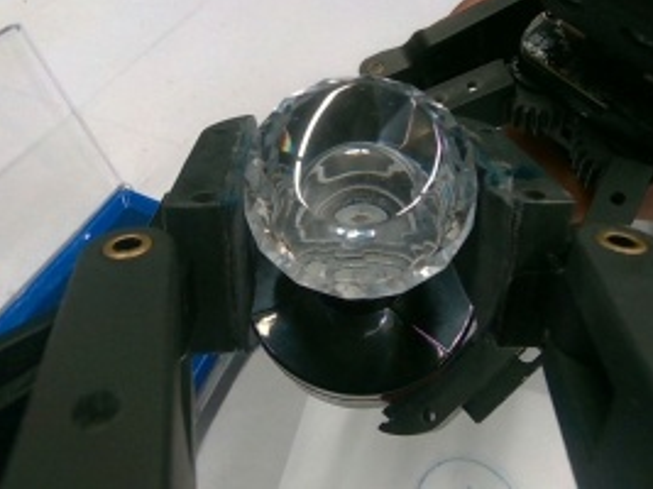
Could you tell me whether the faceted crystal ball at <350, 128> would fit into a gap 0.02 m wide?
no
